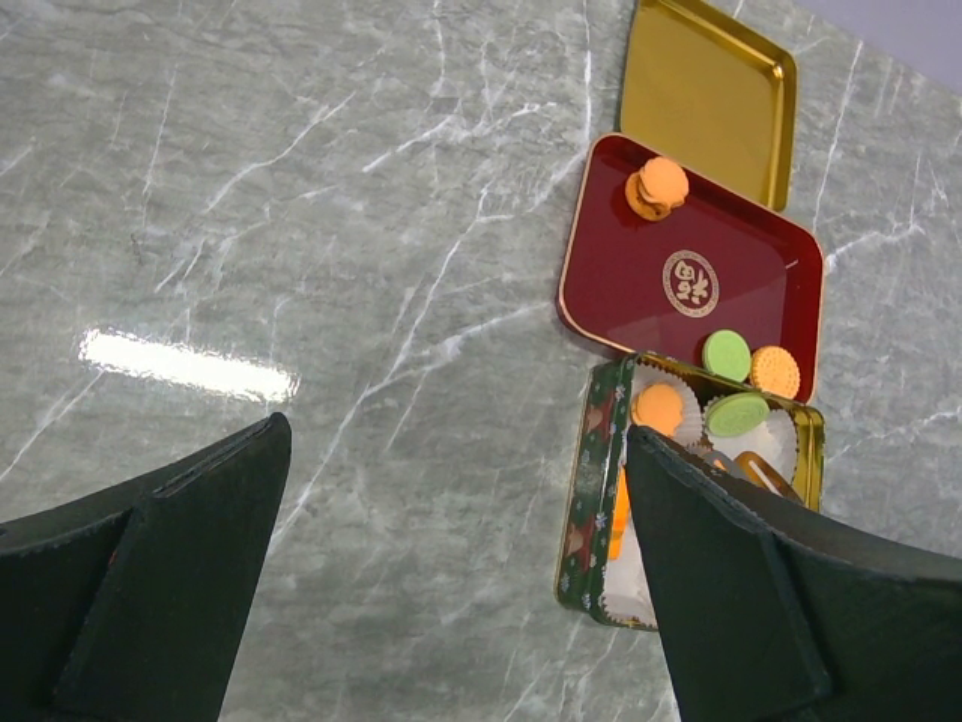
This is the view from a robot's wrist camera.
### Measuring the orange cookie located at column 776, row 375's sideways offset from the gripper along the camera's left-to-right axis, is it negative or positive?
positive

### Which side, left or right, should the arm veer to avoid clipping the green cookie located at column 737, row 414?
left

